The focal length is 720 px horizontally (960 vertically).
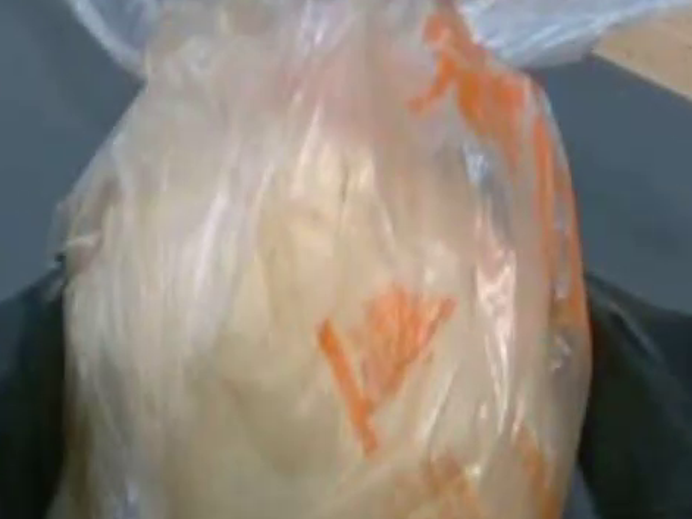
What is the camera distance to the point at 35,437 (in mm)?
93

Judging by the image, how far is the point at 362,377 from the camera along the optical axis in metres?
0.087

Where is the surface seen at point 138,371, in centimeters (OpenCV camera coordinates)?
(-2.8, 1.2, 9.5)

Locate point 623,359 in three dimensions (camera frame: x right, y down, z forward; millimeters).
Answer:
(38, 11, 104)

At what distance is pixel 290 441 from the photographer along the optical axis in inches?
3.42

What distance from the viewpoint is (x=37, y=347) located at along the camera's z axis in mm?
95

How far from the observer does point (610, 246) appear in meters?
0.158

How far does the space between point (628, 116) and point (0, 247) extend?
0.476ft

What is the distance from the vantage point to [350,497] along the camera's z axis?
87 millimetres

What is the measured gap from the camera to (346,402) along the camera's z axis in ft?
0.286

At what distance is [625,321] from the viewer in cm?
10.7

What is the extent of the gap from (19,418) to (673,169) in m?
0.146

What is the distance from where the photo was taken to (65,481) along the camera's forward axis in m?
0.101

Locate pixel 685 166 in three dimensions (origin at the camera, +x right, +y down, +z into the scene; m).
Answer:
(0.076, -0.015, 0.173)

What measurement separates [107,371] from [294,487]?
1.22 inches

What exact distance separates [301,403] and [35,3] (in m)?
0.137

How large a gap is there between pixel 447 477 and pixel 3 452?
55 millimetres
